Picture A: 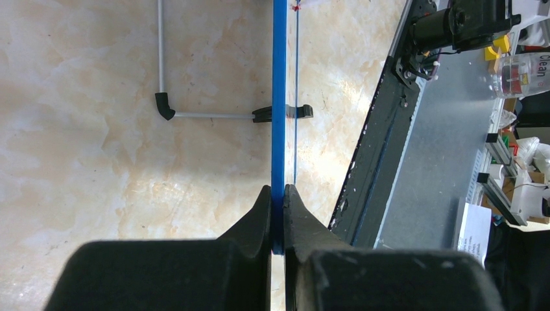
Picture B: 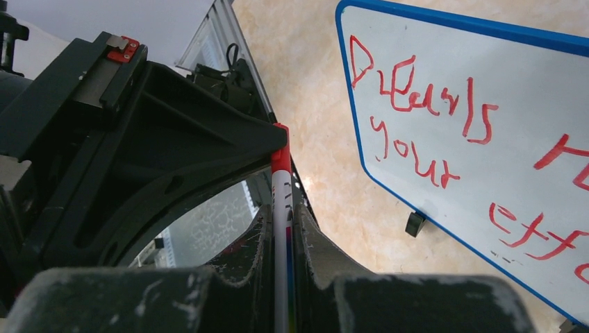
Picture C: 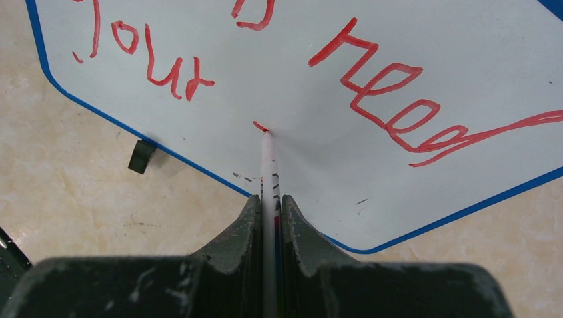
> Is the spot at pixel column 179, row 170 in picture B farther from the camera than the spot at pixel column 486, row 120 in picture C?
no
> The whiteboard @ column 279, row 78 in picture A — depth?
about 12.2 centimetres
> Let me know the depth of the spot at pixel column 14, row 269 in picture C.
about 25.1 centimetres
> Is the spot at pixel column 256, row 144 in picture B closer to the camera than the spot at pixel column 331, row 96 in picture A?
yes
